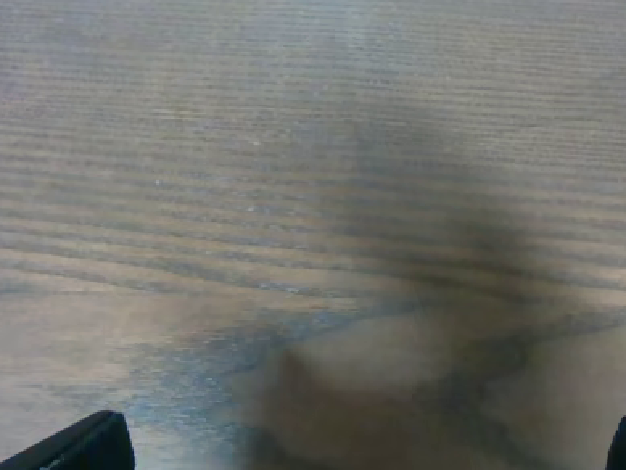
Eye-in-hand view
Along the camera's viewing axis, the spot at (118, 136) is 228 mm out.
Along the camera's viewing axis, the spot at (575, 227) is 194 mm out.
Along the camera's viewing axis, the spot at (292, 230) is 203 mm out.
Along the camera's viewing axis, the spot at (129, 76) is 241 mm out.
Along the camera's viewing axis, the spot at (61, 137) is 229 mm out.
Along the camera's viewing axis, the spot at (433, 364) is 176 mm out.
